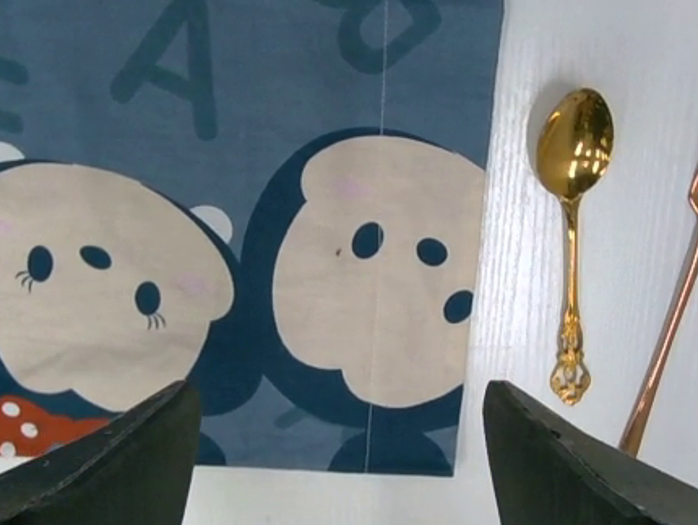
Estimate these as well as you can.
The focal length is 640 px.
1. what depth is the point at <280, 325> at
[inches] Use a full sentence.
The photo places the point at <280, 325> at a depth of 12.9 in.
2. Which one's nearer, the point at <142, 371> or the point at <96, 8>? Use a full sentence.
In this photo, of the point at <142, 371> and the point at <96, 8>, the one closer to the camera is the point at <96, 8>.
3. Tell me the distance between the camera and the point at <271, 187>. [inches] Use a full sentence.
The camera is separated from the point at <271, 187> by 12.1 in.
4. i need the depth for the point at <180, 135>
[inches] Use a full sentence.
From where the picture was taken, the point at <180, 135> is about 11.8 in away.
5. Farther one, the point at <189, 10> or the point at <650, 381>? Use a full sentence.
Measured from the camera, the farther of the point at <189, 10> and the point at <650, 381> is the point at <650, 381>.
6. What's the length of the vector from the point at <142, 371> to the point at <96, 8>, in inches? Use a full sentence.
The distance from the point at <142, 371> to the point at <96, 8> is 6.9 in.
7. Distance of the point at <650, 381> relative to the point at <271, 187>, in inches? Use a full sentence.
Measured in 3D, the distance from the point at <271, 187> to the point at <650, 381> is 8.8 in.
